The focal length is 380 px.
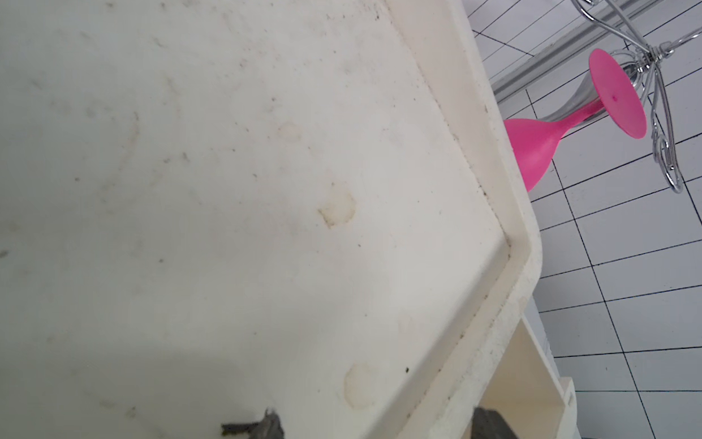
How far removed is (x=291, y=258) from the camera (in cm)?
12.6

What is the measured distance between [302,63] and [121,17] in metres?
0.06

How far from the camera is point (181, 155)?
112 mm

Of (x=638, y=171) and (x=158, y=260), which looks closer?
(x=158, y=260)

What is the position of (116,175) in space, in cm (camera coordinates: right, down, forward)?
(-6.0, -1.1, 10.1)

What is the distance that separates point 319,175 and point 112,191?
6.4 cm

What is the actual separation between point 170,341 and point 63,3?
0.09m

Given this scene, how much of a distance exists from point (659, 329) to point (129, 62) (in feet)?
2.44

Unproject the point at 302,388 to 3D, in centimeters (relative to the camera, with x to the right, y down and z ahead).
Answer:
(-1.4, 4.8, 11.8)

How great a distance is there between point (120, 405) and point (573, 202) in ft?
2.33

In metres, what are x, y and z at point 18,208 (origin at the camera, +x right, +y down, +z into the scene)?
(-0.073, -0.002, 0.088)

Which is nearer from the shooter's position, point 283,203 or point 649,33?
point 283,203

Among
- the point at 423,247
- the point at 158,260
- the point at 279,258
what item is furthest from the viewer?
the point at 423,247

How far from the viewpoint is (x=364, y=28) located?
17.7cm

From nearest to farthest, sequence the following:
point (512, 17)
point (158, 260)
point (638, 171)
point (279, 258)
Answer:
point (158, 260)
point (279, 258)
point (512, 17)
point (638, 171)

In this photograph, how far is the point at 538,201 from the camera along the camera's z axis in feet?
2.25

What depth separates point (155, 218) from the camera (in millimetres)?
104

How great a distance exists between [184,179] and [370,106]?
8.7cm

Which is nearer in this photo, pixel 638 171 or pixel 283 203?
pixel 283 203

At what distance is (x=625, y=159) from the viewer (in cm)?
57.7

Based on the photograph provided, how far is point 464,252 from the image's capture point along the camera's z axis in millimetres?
183

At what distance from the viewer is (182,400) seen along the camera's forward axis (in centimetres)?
9.8

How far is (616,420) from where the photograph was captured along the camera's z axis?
635 mm
